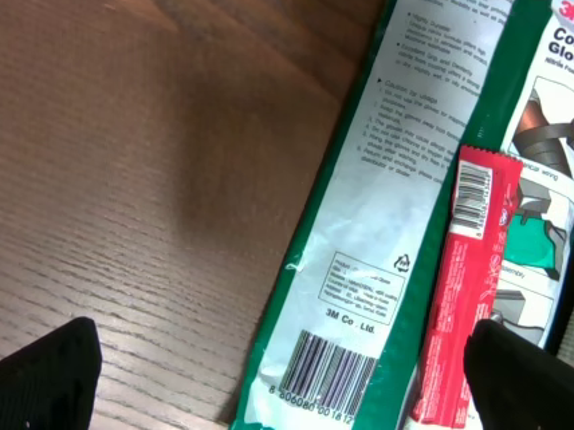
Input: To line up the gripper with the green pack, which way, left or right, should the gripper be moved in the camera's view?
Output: right
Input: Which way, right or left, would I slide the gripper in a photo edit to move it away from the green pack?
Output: left
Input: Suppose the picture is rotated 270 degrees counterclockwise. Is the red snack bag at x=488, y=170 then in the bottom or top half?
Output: bottom
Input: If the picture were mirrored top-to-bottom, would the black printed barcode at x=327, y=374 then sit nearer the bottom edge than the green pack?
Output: no
